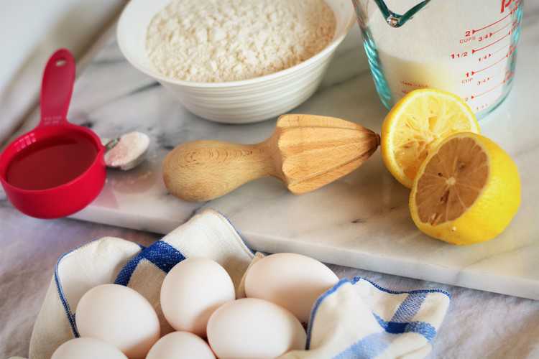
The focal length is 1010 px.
> Give the true size of the wooden citrus reamer along its longest axis. (Unit: cm) Just the number.
14.3
> How long is the white egg located at [289, 281] at its longest point? (Unit: cm) Just the number.
5.1
> Determine the physical width of the measuring cup handle located at [57, 87]. (Unit: cm) Just the number.
2.4
